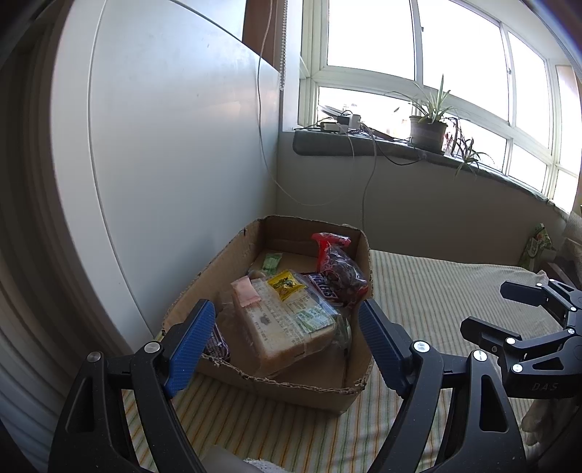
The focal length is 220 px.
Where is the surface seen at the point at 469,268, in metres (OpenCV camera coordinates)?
(0.371, 0.054, 0.338)

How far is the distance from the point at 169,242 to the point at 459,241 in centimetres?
88.4

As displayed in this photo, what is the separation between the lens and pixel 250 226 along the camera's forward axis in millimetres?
328

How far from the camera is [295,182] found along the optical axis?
0.71m

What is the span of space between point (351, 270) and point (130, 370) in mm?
232

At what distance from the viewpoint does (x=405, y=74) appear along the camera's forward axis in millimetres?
973

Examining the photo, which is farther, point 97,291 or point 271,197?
point 271,197

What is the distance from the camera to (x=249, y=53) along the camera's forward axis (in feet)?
1.08

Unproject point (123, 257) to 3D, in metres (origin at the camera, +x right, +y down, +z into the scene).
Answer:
(-0.155, 0.015, 0.170)

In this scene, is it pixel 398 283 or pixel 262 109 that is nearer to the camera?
pixel 398 283

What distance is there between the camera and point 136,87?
136 mm

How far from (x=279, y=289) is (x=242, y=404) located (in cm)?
12.0

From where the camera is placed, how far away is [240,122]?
381 millimetres

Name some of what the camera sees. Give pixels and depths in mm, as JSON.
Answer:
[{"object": "yellow sachet", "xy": [286, 284], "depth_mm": 226}, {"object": "small pink packet", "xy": [246, 291], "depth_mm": 232}, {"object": "striped cloth", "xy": [429, 291], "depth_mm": 291}, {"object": "white wall panel", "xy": [164, 164], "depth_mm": 212}, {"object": "green packet", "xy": [272, 260], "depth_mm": 327}, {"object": "cardboard box", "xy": [291, 391], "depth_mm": 125}]

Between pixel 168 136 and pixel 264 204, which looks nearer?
pixel 168 136

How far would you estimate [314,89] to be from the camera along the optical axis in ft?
3.71

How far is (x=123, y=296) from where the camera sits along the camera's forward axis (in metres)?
0.17

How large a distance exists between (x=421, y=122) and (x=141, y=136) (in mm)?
752
